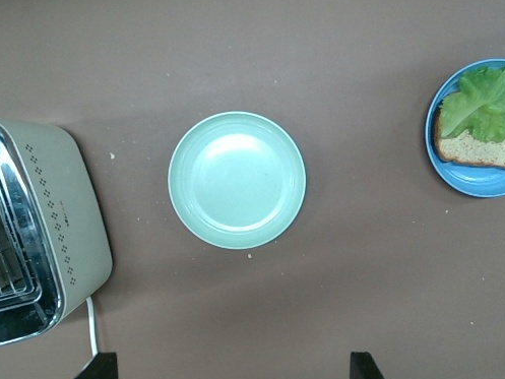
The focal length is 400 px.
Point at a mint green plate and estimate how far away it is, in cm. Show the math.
Position in the image: (238, 181)
Opposite edges: (168, 180), (305, 180)
Apparent span = 305 - 168 = 137 px
Physical span ≈ 19.8 cm
Distance = focal length · physical span / apparent span = 400 · 19.8 / 137 = 57.8 cm
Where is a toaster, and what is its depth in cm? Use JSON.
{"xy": [11, 179], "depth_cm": 40.5}
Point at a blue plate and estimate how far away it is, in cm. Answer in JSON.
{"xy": [475, 181], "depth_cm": 58.7}
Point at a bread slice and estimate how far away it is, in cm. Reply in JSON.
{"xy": [463, 150], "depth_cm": 56.9}
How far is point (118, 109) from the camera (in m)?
0.572
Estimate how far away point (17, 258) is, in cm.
41.7
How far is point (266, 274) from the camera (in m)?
0.613
